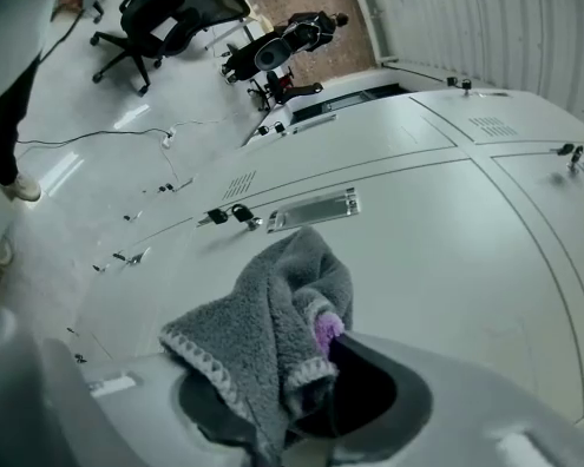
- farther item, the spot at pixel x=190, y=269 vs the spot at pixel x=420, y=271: The spot at pixel x=190, y=269
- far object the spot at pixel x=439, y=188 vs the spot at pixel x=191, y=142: The spot at pixel x=191, y=142
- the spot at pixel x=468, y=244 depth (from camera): 9.8 cm
